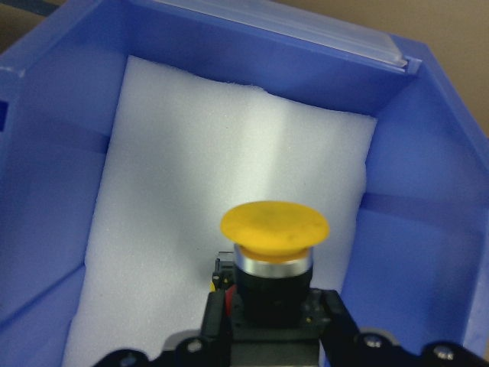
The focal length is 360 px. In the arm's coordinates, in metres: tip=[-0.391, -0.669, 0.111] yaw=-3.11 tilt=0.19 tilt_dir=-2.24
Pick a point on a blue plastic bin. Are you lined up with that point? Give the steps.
Blue plastic bin: pixel (416, 282)
Where the gripper would land: (272, 311)
Offset right in the image ≈ 0.075 m
Offset up in the image ≈ 0.007 m
Image right, in the arm's axes = (cos(yaw), sin(yaw)) = (cos(-3.11), sin(-3.11)) = (-1.000, -0.032)
Image up, in the arm's axes = (-sin(yaw), cos(yaw)) = (0.032, -1.000)
Move = offset right * image right + offset up * image up = 0.075 * (-1.000, -0.032) + 0.007 * (0.032, -1.000) = (-0.075, -0.009) m
Target = tip + move = (-0.391, -0.669) + (-0.075, -0.009) = (-0.466, -0.678) m
Length of the move = sqrt((-0.075)^2 + (-0.009)^2) = 0.076 m
Lined up (within 0.02 m)? 0.076 >= 0.02, so no
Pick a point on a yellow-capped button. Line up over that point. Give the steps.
Yellow-capped button: pixel (270, 228)
Where the gripper would land: (272, 311)
Offset right in the image ≈ -0.004 m
Offset up in the image ≈ 0.039 m
Image right, in the arm's axes = (cos(yaw), sin(yaw)) = (cos(-3.11), sin(-3.11)) = (-1.000, -0.032)
Image up, in the arm's axes = (-sin(yaw), cos(yaw)) = (0.032, -1.000)
Move = offset right * image right + offset up * image up = -0.004 * (-1.000, -0.032) + 0.039 * (0.032, -1.000) = (0.005, -0.039) m
Target = tip + move = (-0.391, -0.669) + (0.005, -0.039) = (-0.386, -0.708) m
Length of the move = sqrt(0.005^2 + (-0.039)^2) = 0.039 m
Lined up already (within 0.02 m)? 0.039 >= 0.02, so no
